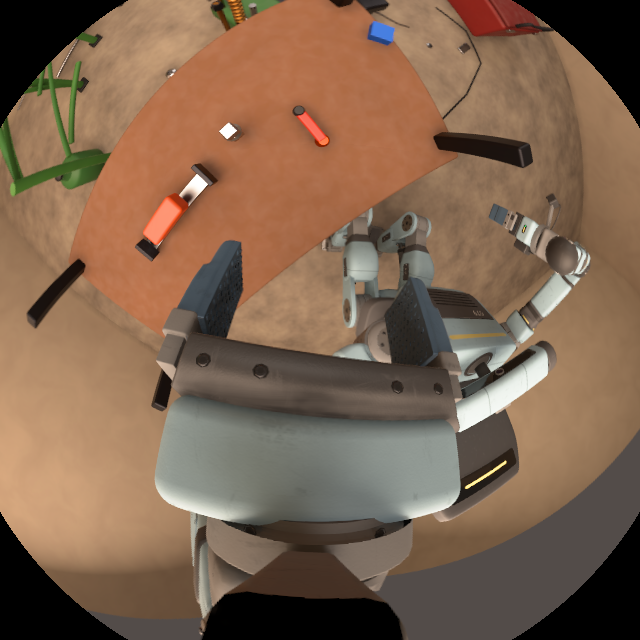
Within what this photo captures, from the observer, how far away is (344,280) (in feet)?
3.282

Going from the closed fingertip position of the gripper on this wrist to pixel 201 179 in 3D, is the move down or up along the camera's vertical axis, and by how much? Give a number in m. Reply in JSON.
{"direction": "up", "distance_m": 0.343}

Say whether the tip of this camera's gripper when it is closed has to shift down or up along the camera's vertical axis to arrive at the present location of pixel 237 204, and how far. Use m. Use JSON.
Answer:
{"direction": "up", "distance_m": 0.294}

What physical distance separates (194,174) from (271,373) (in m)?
0.640

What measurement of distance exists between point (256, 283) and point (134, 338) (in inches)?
77.72

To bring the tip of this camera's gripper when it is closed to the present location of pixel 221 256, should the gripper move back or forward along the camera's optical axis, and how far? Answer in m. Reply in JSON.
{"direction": "back", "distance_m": 0.033}

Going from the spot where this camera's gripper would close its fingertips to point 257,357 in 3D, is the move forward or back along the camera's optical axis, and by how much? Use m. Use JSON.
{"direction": "back", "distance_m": 0.065}

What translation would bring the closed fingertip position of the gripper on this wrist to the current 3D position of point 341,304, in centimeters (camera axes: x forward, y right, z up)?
(177.4, 18.1, 11.0)

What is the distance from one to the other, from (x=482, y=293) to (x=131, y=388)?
3.739 metres

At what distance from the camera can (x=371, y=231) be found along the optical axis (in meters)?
1.459

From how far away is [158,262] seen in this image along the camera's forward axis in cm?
58.4

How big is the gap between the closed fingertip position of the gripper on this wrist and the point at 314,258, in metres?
1.507

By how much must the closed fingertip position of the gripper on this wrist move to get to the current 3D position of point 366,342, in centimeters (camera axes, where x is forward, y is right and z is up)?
(34.8, 9.9, -7.1)

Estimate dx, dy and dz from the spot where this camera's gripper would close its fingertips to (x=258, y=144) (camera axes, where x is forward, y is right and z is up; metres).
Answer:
(0.303, -0.157, 0.421)

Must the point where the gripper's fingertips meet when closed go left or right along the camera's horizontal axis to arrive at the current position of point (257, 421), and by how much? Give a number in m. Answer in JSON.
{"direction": "left", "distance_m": 0.018}

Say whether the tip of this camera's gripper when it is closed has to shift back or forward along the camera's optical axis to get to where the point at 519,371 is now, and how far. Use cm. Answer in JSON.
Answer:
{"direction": "forward", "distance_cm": 23.2}

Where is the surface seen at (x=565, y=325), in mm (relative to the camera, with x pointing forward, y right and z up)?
(1616, 3110, -70)

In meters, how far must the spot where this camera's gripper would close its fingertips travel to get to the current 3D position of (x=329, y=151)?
0.541

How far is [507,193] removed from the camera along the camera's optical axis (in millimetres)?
1308

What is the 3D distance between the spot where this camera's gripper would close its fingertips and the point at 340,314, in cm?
185.8
